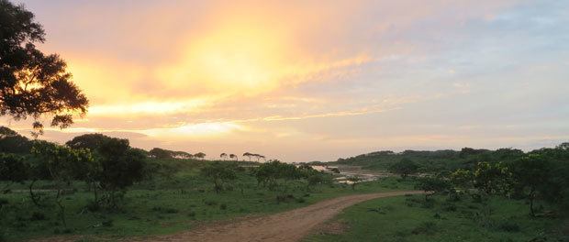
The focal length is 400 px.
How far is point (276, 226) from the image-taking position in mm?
25562

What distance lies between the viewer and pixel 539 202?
36.6 metres

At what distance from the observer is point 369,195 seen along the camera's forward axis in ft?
160

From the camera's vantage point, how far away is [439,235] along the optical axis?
25.0 m

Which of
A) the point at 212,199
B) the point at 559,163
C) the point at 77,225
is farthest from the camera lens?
the point at 212,199

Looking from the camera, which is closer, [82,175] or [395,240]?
[395,240]

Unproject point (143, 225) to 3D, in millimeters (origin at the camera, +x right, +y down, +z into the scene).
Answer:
(-9000, 6713, 25438)

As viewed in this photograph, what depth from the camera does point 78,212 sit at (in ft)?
95.6

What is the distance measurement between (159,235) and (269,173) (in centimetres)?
2861

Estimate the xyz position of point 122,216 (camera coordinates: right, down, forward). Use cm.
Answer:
(-1184, 701, 2911)

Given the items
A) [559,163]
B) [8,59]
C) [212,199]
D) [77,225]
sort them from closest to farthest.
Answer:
[8,59], [77,225], [559,163], [212,199]

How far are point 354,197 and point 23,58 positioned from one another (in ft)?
117

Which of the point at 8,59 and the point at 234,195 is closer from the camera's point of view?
the point at 8,59

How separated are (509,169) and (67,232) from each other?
32822 mm

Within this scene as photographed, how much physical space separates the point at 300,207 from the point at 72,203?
764 inches

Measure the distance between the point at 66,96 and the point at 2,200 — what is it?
525 inches

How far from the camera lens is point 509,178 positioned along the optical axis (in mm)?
31281

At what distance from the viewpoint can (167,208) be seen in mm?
32688

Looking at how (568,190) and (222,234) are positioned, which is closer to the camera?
(222,234)

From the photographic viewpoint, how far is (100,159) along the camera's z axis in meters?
30.9

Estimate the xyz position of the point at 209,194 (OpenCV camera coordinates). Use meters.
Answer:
(-8.34, 8.24, 44.41)

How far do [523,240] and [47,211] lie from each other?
3145cm

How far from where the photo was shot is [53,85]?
22.3 metres
